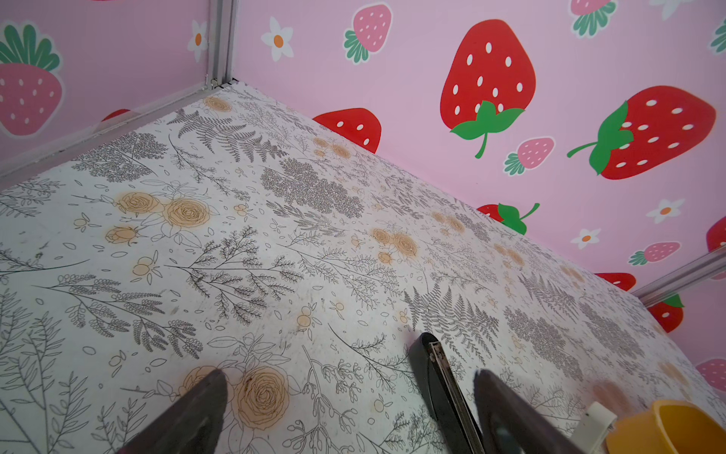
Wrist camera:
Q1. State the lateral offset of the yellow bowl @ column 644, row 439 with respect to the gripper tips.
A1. right 30.8cm

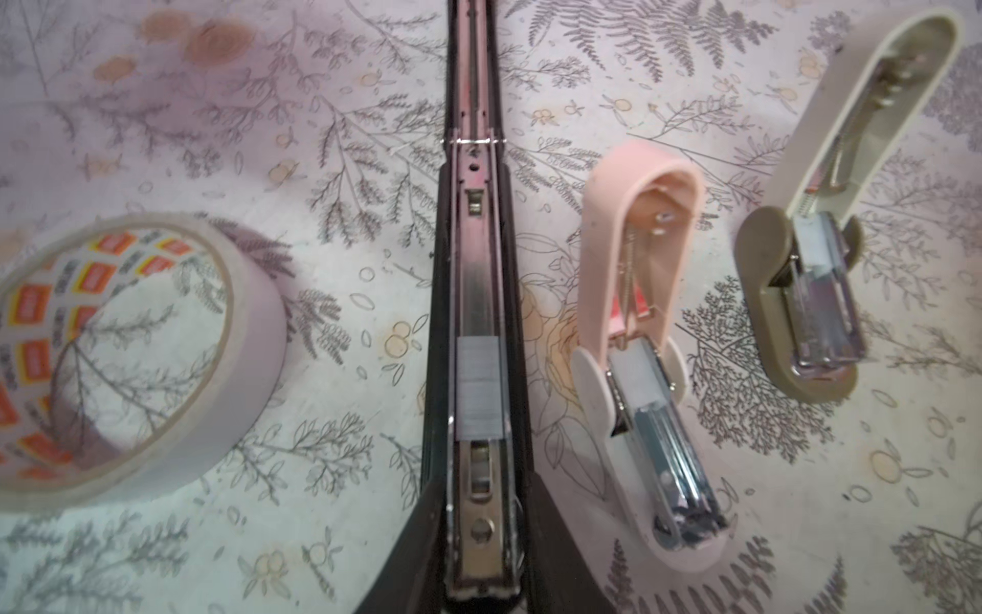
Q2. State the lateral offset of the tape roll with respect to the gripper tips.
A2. left 12.7cm

